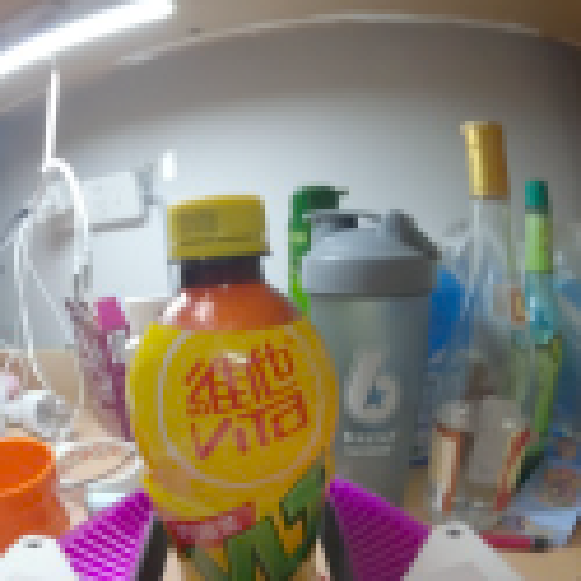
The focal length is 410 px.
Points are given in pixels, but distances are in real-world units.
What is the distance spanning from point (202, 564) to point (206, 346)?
2.71 inches

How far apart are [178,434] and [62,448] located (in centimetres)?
37.6

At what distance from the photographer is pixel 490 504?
0.219 metres

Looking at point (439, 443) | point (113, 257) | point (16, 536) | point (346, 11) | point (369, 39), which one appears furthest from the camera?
point (113, 257)

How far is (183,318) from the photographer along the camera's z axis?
0.309 ft

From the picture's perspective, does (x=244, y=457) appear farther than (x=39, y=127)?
No

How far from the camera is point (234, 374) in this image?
3.47 inches

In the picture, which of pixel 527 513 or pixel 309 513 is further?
pixel 527 513

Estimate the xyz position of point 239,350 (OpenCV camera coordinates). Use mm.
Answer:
(-11, 13, 90)

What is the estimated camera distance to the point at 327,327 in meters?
0.247

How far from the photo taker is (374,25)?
0.507 m

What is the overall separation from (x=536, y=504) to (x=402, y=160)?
451 millimetres

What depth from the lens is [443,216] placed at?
53.2 cm

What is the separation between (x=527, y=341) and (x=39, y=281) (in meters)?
0.719

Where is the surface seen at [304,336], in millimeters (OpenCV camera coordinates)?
(4, 11, 101)

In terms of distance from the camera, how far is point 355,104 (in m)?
0.529

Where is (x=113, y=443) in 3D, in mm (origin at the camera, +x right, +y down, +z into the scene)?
(-186, 163, 381)

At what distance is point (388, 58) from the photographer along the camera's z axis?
20.18 inches

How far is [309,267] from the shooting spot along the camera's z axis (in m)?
0.250

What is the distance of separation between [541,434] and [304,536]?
28.0cm

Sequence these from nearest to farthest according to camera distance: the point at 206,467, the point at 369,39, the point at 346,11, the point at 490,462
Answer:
the point at 206,467 < the point at 490,462 < the point at 346,11 < the point at 369,39

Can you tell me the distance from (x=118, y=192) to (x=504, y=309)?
21.80 inches

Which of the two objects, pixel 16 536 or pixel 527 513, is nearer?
pixel 16 536
